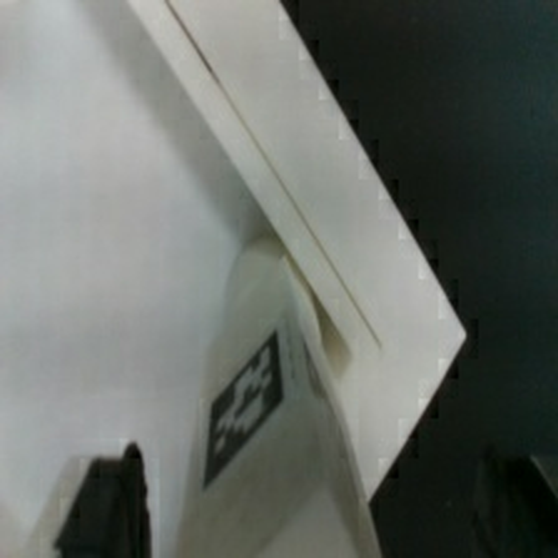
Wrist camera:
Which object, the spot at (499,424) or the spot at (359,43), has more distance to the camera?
Of the spot at (499,424) and the spot at (359,43), the one farther from the camera is the spot at (499,424).
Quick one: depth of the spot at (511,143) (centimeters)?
From the lens, the spot at (511,143) is about 15.0 cm away.
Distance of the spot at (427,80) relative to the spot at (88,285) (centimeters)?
The vector from the spot at (88,285) to the spot at (427,80) has a length of 13.1 cm.
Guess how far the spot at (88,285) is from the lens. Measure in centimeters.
The camera is separated from the spot at (88,285) by 14.5 cm.
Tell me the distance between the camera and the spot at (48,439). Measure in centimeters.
Measured from the camera, the spot at (48,439) is 15.4 cm away.
